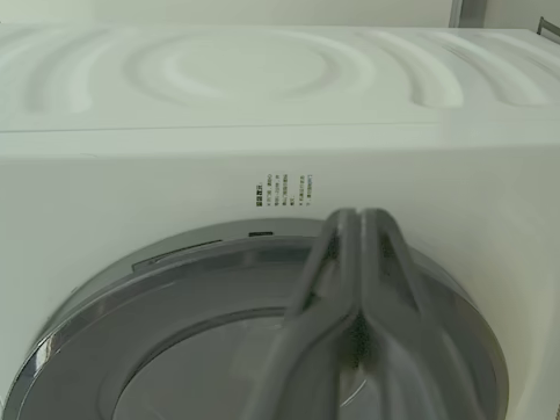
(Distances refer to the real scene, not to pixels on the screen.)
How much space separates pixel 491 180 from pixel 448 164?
0.041 metres

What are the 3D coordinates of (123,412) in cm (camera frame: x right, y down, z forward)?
(-14.1, 18.2, 53.0)

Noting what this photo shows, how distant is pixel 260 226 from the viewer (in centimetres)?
46.6

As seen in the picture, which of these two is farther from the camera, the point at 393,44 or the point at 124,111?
the point at 393,44

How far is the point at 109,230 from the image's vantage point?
46.3cm

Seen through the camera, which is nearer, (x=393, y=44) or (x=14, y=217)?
(x=14, y=217)

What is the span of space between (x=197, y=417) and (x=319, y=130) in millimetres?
296

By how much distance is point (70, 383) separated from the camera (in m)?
0.487

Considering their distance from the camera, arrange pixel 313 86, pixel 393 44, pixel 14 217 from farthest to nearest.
pixel 393 44
pixel 313 86
pixel 14 217

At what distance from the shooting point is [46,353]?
467 mm

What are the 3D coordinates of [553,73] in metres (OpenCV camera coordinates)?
(0.311, -0.158, 0.625)

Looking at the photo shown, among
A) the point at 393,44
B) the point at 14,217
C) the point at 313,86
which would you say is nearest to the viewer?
the point at 14,217

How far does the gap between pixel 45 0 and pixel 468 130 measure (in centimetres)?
77.5

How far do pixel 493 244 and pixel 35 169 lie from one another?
1.221 ft

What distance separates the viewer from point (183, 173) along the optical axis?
0.450 metres

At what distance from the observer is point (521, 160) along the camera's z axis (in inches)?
17.72

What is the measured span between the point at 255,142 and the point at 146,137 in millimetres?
85

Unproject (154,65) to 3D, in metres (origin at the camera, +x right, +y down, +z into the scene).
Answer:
(-0.133, -0.155, 0.627)

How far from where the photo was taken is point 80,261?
0.471m

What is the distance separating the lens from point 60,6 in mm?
968

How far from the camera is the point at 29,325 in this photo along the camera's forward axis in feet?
1.617

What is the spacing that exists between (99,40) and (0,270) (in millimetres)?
358
